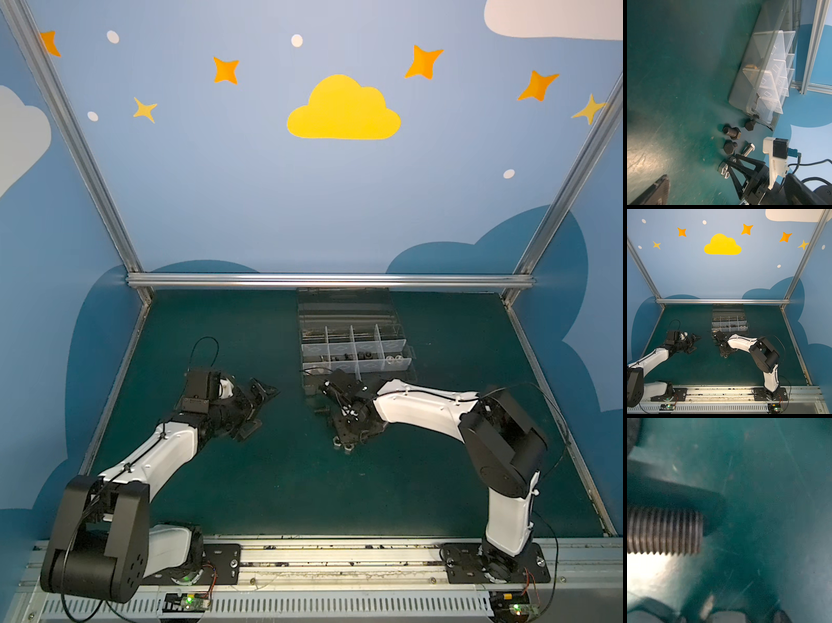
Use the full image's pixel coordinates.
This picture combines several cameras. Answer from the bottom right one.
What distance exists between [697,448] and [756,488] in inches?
0.99

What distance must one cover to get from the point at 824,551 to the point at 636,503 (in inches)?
2.96

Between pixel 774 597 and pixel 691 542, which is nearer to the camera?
pixel 691 542

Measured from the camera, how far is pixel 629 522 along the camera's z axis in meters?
0.066

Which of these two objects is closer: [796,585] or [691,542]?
[691,542]

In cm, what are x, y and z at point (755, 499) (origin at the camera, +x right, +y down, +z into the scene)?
(1.0, -0.7, 8.1)

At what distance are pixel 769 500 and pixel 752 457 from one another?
0.64 inches

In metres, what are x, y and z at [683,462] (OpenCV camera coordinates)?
(-0.016, -0.020, 0.076)

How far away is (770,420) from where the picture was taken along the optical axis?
73 mm

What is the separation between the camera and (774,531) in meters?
0.085

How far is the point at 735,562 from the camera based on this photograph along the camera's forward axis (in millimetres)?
87

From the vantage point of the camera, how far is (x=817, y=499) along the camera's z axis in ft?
0.268

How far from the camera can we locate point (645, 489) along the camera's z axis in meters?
0.078

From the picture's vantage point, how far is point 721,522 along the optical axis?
3.26 inches

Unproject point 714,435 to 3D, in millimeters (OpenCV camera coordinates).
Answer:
(-5, -28, 74)

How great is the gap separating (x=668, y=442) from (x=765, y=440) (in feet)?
0.111

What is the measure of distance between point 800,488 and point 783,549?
2.3 centimetres

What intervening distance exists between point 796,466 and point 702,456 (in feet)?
0.111

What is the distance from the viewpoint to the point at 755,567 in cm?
8.9

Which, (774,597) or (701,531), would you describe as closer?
(701,531)

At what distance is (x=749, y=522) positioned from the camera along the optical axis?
3.27 inches
